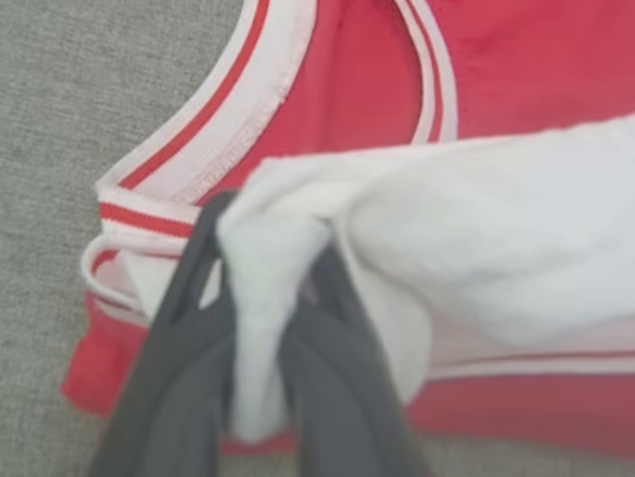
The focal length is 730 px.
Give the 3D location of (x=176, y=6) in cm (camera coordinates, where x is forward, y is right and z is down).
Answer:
(22.5, -4.5, -7.4)

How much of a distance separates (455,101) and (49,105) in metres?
0.125

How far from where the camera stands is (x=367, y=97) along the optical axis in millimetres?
227

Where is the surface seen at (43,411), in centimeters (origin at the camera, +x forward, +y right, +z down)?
(17.0, -6.3, 3.9)

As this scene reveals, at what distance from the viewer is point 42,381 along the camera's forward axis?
0.172 meters

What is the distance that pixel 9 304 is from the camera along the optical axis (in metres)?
0.175

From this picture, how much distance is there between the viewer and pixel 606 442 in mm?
207

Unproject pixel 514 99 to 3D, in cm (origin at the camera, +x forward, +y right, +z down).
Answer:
(24.1, 6.5, -4.6)

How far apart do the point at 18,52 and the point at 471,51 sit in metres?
0.146

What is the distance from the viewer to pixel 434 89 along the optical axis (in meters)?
0.234

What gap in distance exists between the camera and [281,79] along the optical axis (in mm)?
216

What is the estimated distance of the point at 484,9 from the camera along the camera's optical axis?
257 millimetres

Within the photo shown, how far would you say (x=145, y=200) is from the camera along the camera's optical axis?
187mm

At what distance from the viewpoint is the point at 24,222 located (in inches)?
7.18
